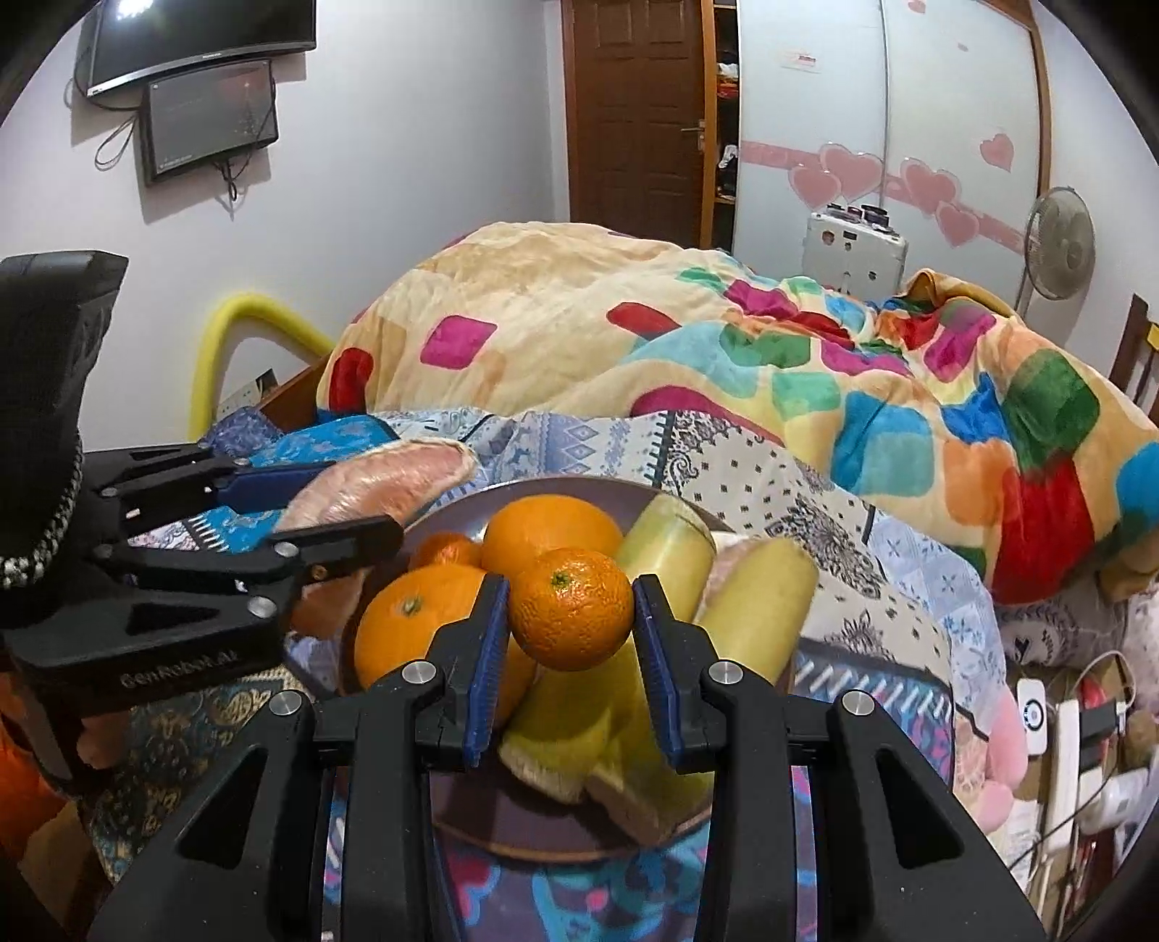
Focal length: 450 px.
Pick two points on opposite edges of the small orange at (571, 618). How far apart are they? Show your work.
Actual size ≈ 3.1 cm
Edge pixels: (571, 549), (571, 670)
Apparent size = 670 − 549 = 121 px
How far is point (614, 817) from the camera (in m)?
0.108
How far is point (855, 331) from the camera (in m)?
0.679
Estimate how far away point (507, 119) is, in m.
1.685
